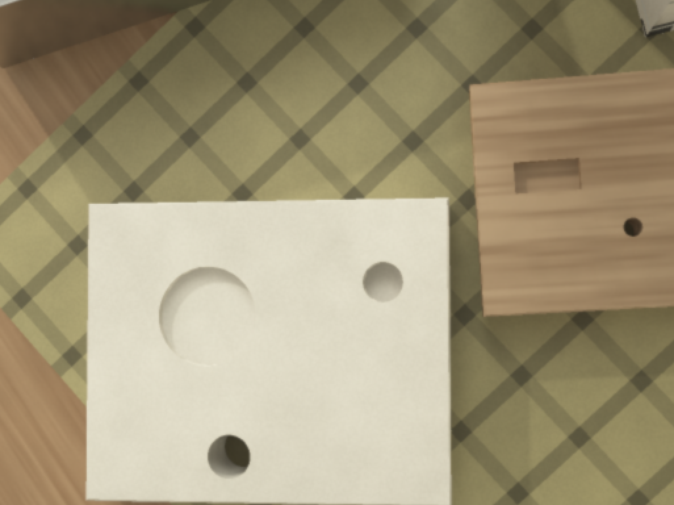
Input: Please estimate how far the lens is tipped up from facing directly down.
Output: 8 deg
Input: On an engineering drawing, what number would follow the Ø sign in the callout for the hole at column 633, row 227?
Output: 0.005 m
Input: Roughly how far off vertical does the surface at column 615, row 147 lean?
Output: 90 deg
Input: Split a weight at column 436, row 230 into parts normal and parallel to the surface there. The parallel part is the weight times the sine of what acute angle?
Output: 0 deg
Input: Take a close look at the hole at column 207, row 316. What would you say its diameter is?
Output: 0.028 m
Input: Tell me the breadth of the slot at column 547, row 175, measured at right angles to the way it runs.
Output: 0.009 m
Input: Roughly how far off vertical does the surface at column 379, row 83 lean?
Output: 90 deg
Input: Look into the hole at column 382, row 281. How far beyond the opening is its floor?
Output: 0.006 m
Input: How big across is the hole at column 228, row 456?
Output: 0.012 m
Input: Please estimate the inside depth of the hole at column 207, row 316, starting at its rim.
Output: 0.003 m
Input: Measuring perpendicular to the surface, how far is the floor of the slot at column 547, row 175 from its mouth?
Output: 0.003 m
